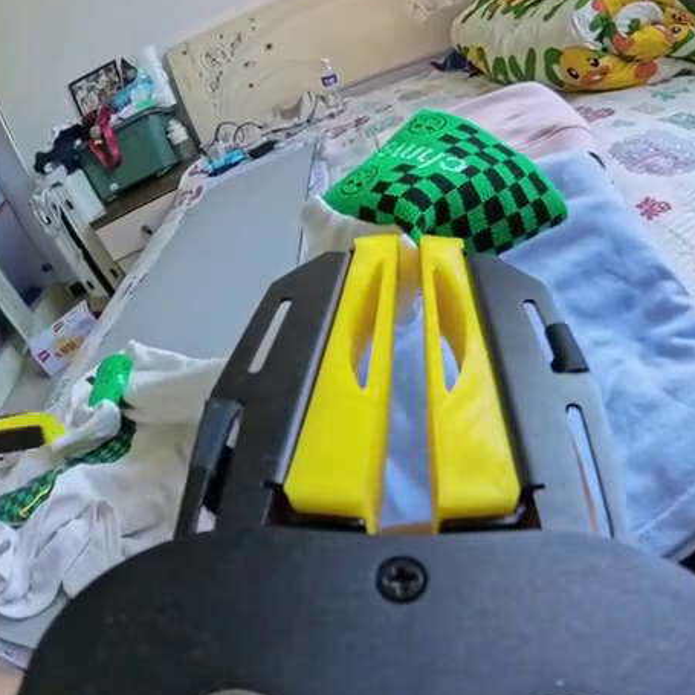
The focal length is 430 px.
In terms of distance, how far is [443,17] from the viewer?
2196mm

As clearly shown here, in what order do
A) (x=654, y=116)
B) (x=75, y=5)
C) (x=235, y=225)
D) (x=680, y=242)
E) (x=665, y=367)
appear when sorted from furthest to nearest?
(x=75, y=5) → (x=235, y=225) → (x=654, y=116) → (x=680, y=242) → (x=665, y=367)

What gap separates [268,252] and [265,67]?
2080 millimetres

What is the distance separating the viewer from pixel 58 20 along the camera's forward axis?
2037 millimetres

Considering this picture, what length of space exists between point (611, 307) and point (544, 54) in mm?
1296

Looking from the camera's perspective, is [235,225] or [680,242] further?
[235,225]

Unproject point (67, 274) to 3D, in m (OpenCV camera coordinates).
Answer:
(-2.301, -0.484, 3.148)

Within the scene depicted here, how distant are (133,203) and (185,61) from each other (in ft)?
3.27

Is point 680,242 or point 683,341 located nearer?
point 683,341

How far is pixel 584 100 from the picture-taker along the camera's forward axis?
106.8 cm

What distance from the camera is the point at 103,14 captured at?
81.58 inches

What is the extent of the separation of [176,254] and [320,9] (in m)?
2.03

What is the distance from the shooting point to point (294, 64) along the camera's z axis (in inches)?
92.63

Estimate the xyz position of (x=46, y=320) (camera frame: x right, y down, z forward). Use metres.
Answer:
(-2.365, -0.102, 3.000)

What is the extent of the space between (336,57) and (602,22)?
1.87 meters

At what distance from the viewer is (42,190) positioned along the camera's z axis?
2228mm

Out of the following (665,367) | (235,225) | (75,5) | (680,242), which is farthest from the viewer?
(75,5)

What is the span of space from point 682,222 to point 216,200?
157.7 centimetres

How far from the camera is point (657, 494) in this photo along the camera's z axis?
242 mm

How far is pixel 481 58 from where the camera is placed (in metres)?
1.55

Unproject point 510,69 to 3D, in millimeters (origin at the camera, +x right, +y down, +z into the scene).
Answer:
(611, -1047, 1331)

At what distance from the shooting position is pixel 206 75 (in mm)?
2368

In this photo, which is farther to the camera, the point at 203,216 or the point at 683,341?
the point at 203,216
